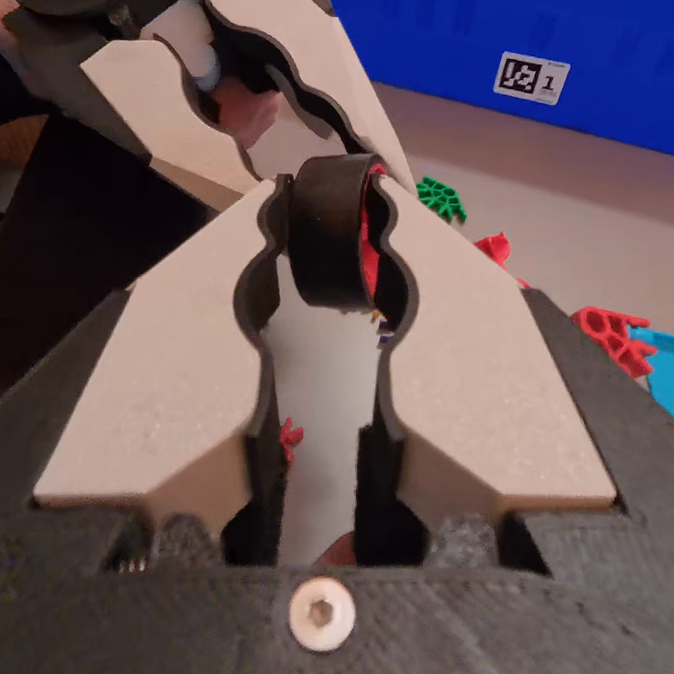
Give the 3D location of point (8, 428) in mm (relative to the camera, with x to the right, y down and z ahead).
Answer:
(-42, 10, 73)

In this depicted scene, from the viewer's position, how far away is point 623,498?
0.226 feet

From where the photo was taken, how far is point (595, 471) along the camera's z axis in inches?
2.79

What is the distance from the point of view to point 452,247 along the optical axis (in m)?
0.103

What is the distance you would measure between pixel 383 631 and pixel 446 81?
0.360 m

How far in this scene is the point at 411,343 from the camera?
85 millimetres

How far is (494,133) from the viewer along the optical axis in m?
0.342

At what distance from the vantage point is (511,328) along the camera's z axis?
8.8 cm

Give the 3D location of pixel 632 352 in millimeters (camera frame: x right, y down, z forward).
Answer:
(79, 2, 153)

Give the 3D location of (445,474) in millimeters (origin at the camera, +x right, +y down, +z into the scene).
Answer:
(13, 15, 72)

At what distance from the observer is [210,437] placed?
0.072m

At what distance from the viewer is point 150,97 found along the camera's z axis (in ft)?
0.518

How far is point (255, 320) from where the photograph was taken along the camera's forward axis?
0.100m
